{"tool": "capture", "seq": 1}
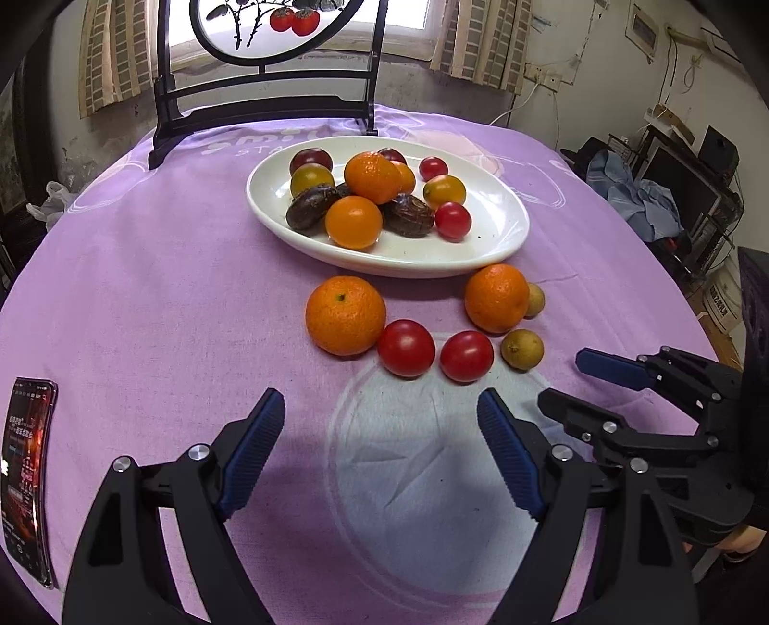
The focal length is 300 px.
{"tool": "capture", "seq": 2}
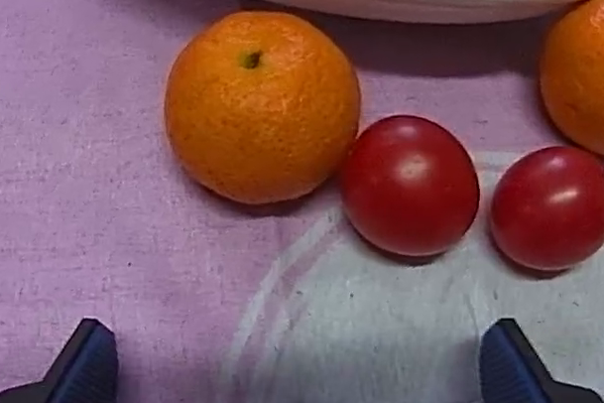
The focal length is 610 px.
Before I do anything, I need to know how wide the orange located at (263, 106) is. Roughly 0.042 m
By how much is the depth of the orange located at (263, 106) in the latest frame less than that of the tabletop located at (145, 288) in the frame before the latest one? 0.049 m
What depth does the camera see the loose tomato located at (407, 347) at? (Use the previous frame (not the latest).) Roughly 0.148 m
